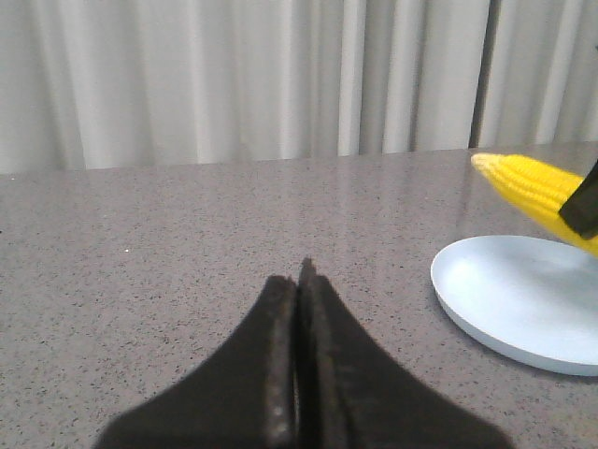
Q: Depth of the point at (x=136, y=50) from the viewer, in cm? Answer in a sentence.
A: Measured from the camera, the point at (x=136, y=50) is 69.6 centimeters away.
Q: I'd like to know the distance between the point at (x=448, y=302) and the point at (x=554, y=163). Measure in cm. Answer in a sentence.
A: The actual distance between the point at (x=448, y=302) and the point at (x=554, y=163) is close to 46.9 centimeters.
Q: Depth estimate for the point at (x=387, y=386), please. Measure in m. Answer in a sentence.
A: The z-distance from the camera to the point at (x=387, y=386) is 0.070 meters.
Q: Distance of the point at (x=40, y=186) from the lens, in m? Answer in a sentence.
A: The point at (x=40, y=186) sits 0.663 meters from the camera.
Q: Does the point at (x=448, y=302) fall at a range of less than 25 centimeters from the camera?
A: no
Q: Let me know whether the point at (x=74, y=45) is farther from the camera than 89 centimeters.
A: no
